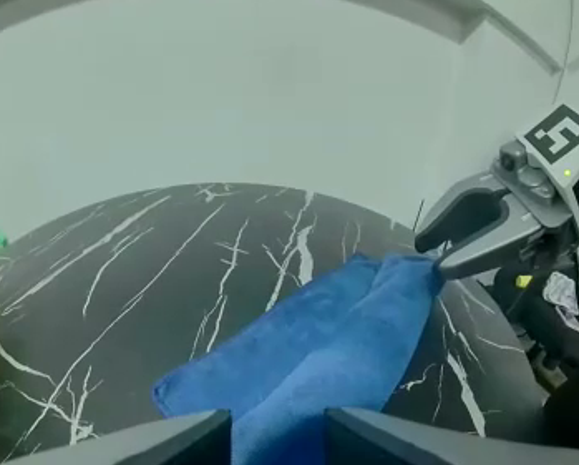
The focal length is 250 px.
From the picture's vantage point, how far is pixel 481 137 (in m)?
1.150

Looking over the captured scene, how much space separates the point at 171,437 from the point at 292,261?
269 millimetres

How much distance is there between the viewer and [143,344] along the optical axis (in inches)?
7.04

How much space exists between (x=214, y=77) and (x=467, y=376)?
3.195 ft

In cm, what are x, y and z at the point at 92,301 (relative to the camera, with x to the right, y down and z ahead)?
(-21.4, 6.5, 21.8)

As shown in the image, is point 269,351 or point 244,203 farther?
point 244,203

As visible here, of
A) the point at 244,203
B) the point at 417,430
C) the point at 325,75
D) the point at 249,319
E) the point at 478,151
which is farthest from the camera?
the point at 478,151

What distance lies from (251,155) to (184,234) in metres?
0.640

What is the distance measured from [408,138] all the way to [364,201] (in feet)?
1.132

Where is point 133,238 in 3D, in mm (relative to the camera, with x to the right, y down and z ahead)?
(-240, 1, 350)

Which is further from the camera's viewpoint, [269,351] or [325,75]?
[325,75]

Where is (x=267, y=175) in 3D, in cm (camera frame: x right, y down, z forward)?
(-8.2, -22.5, 98.9)

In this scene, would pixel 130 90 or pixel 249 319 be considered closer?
pixel 249 319

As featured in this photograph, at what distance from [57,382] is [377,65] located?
1.202 m

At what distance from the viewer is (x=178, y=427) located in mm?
61

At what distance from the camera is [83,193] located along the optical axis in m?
0.799

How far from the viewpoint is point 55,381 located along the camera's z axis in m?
0.130

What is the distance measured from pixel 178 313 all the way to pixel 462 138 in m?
1.437

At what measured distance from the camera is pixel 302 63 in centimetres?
83.8

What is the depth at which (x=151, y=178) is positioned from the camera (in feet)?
2.836

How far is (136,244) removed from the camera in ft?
1.090

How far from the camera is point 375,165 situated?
108.6 centimetres

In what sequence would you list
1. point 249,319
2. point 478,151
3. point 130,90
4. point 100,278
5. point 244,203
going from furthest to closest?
1. point 478,151
2. point 130,90
3. point 244,203
4. point 100,278
5. point 249,319
